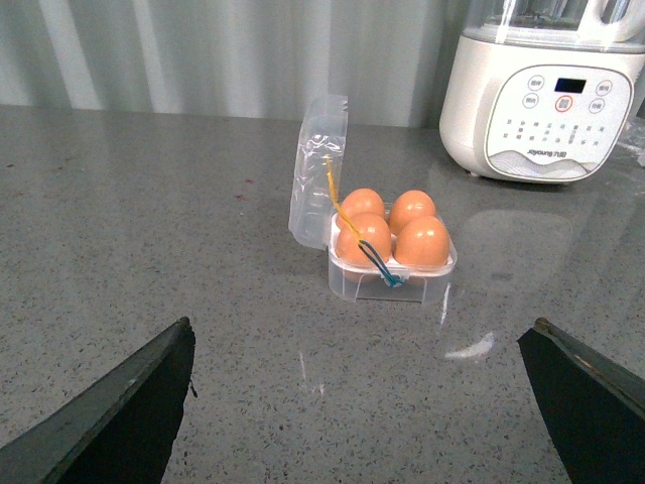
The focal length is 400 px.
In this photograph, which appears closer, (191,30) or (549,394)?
(549,394)

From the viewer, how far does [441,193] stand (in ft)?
1.656

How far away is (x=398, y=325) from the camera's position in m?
0.298

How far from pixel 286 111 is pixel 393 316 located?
0.551 metres

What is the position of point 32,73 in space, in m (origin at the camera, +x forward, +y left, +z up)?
(0.720, 0.522, 0.316)

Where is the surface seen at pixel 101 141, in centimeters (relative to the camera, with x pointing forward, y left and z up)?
(60.5, 33.4, 16.1)

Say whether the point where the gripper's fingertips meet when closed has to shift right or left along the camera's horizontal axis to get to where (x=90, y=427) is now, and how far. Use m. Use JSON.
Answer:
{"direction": "left", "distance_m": 0.046}

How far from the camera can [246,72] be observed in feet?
2.340

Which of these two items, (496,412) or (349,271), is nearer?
(496,412)

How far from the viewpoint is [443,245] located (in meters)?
0.304

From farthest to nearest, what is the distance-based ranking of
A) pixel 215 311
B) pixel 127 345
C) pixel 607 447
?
pixel 215 311 > pixel 127 345 > pixel 607 447

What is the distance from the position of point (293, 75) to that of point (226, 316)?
55.1 cm

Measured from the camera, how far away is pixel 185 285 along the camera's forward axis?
324 mm

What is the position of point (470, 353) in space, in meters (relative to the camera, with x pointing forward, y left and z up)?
(0.279, -0.103, -0.073)

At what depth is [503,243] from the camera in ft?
1.342

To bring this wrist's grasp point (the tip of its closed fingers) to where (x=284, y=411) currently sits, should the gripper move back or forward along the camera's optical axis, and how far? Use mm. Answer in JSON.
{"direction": "forward", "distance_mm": 131}

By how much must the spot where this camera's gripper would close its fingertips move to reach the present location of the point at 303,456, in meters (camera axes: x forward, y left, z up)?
(0.110, 0.018, -0.089)

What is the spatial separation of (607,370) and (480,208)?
0.423 metres

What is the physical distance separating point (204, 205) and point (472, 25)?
0.437 metres

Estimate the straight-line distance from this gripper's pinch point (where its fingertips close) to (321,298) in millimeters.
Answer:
219

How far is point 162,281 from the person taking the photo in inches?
12.90

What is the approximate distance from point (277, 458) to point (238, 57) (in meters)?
0.673

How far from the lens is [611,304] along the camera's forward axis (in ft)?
1.092

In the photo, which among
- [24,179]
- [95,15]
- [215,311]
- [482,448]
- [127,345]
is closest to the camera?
[482,448]

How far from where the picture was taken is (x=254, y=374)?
10.01 inches

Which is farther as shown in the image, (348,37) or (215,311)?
(348,37)

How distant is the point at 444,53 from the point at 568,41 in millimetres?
277
